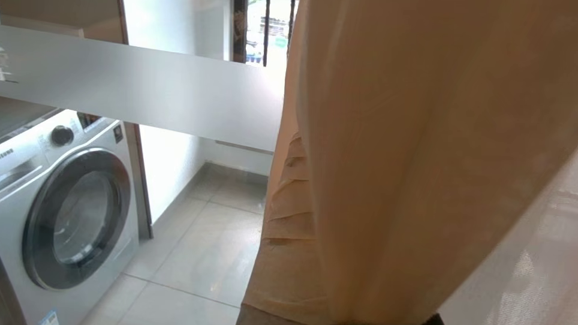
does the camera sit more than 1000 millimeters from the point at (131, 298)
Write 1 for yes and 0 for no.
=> 1
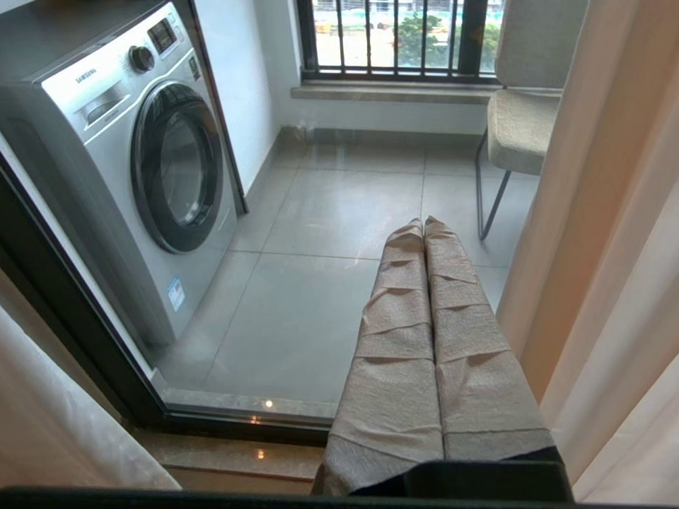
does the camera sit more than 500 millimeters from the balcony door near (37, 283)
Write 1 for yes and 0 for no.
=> 1
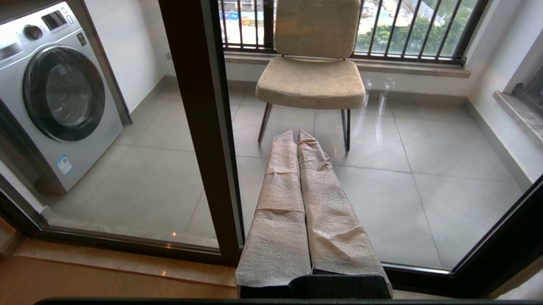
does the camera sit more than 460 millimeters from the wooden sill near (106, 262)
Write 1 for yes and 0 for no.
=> 1
